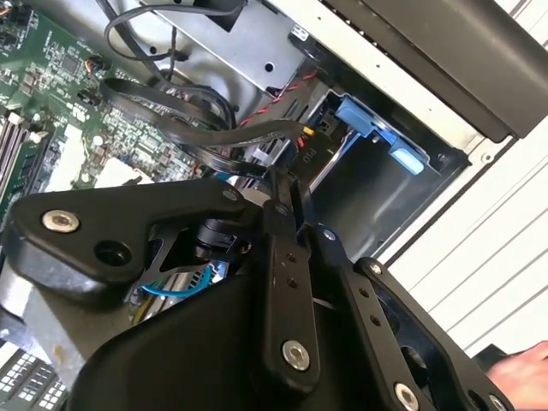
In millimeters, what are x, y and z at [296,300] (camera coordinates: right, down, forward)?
(6, 23, 80)

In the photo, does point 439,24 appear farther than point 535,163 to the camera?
No

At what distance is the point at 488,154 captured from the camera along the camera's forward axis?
0.14 metres

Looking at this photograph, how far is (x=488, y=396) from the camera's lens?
0.263 feet

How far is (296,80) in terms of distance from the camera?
0.20 m

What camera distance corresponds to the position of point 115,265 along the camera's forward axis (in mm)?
71

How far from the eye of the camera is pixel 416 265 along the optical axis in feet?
1.17

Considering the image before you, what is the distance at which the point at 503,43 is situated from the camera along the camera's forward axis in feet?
0.42

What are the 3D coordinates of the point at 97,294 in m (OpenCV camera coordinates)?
(-0.035, 0.018, 0.066)

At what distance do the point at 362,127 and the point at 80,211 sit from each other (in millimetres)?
118

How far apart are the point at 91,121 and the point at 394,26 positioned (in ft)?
0.89

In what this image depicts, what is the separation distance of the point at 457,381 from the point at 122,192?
96 millimetres

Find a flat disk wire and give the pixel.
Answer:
(244, 138)

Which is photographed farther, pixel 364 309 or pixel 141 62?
pixel 141 62

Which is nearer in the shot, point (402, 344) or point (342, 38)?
point (402, 344)

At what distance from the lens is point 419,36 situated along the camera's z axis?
12.6cm

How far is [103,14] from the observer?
0.28 m

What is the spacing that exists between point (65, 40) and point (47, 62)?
0.03 m
